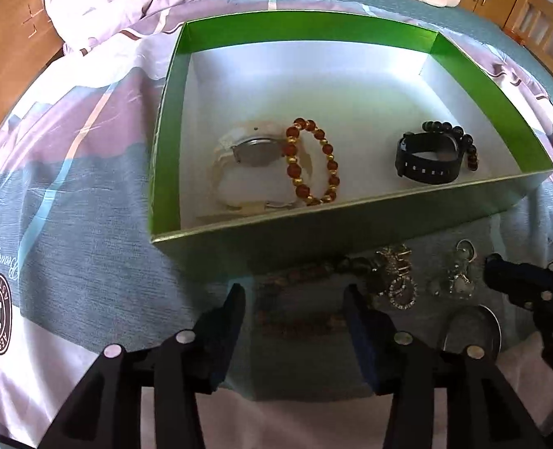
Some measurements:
<question>If you stretched a string from pixel (267, 370) straight to pixel (270, 391), how long would it be? In mm, please.</question>
<answer>13</answer>
<question>If you stretched a string from pixel (109, 310) straight to pixel (289, 298), how long would it be? In mm, please.</question>
<answer>117</answer>
<question>If you stretched a string from pixel (139, 122) straight to pixel (105, 192), how long would it be? In mm, please.</question>
<answer>64</answer>
